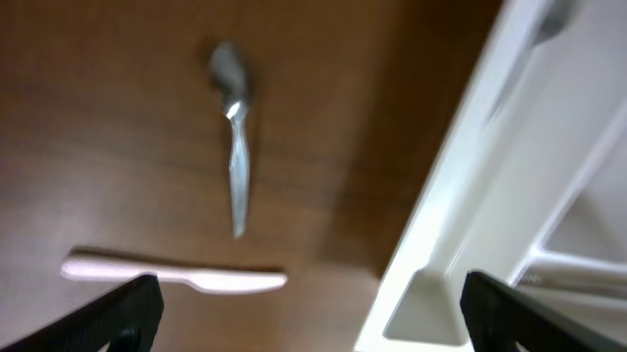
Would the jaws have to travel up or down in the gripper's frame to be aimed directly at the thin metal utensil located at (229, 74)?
up
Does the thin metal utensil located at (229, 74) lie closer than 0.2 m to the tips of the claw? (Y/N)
Y
